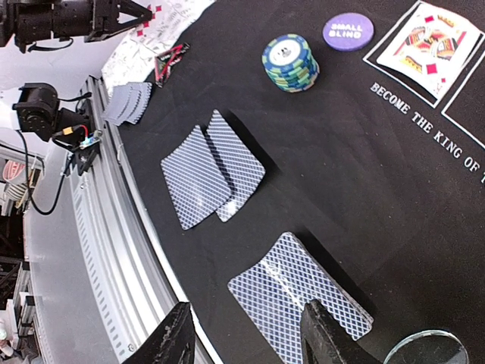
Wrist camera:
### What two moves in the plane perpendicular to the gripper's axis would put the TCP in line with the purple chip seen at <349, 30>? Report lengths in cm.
right by 9.3 cm / up by 12.7 cm

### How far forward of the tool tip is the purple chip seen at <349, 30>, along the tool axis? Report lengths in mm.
about 164 mm

